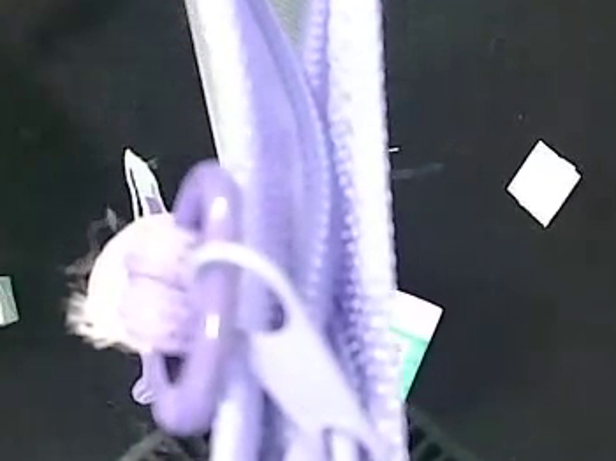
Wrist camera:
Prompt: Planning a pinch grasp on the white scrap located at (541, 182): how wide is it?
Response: 22mm.

